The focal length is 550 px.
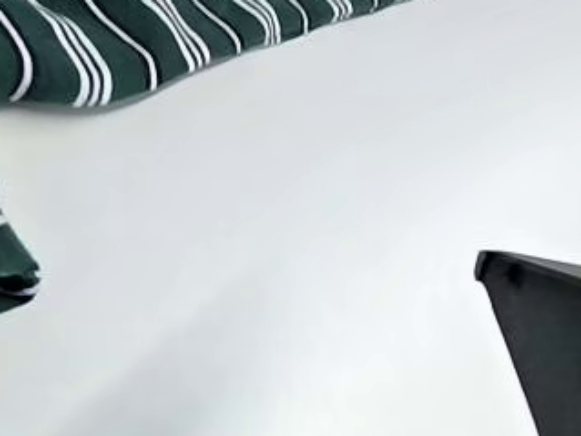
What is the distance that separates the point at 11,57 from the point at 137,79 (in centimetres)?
4.1

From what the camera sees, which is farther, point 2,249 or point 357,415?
point 357,415

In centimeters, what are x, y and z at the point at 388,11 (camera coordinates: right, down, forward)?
(4.6, -9.7, 26.3)

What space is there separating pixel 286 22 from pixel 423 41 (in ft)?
0.23

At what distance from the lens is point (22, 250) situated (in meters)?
0.11

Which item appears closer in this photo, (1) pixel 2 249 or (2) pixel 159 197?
(1) pixel 2 249

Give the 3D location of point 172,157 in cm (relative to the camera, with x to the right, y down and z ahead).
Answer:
(-3.8, -1.9, 17.5)

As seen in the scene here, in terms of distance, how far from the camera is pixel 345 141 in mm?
213

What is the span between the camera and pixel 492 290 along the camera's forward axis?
0.10 meters

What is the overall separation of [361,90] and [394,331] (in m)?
0.10

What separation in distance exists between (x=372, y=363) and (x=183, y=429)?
0.06 meters

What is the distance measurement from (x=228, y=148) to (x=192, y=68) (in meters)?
0.03

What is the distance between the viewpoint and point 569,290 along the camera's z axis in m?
0.08

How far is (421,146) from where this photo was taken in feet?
0.75

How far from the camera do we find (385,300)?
0.19 meters

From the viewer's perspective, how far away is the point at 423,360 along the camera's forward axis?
0.19 metres

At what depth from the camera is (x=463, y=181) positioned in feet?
0.76

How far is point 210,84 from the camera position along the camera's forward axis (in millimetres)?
196

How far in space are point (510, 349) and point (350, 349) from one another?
0.08 m

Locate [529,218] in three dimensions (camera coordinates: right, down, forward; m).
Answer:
(0.098, 0.000, 0.240)
